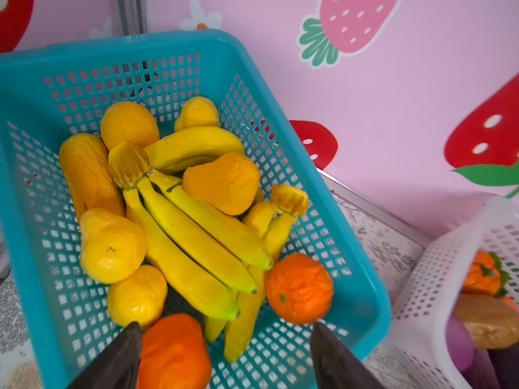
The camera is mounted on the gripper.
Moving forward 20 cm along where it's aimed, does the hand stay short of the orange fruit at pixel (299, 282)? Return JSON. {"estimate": false}
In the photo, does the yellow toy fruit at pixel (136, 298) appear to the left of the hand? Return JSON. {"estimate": true}
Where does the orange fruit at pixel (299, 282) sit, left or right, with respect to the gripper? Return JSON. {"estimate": "right"}
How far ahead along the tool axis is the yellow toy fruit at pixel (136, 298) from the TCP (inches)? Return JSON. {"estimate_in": 3.4}
